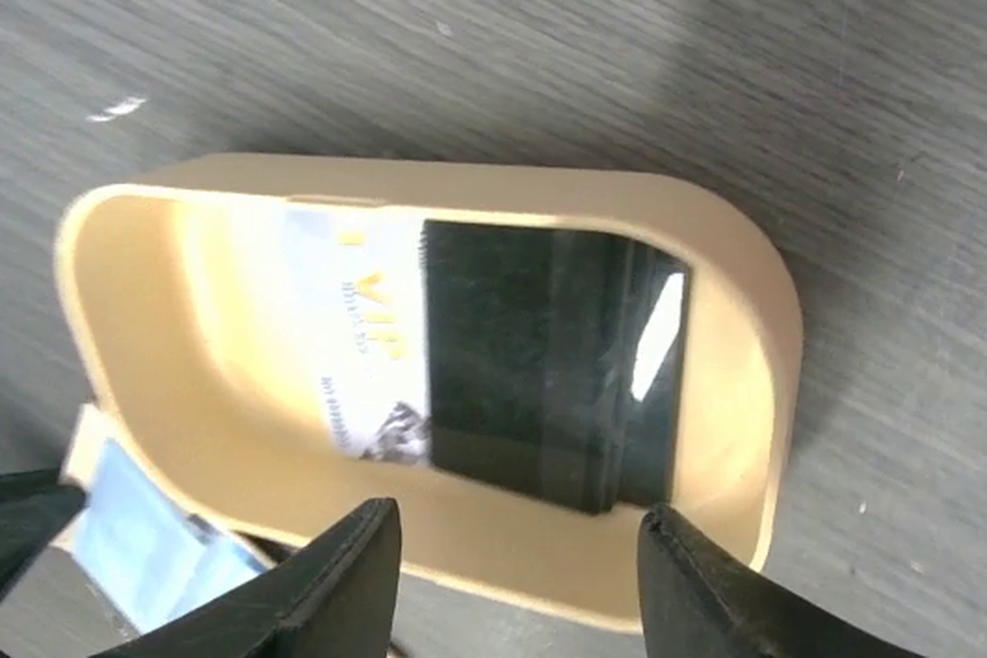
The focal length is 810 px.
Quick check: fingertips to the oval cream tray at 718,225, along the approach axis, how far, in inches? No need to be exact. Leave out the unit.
2

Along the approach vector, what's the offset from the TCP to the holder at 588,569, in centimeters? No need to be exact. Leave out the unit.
2

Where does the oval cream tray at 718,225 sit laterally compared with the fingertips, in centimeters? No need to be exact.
right 4

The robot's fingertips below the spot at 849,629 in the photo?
no

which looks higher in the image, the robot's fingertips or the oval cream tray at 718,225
the oval cream tray at 718,225

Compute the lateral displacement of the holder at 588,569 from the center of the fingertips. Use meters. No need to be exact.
right 0.02

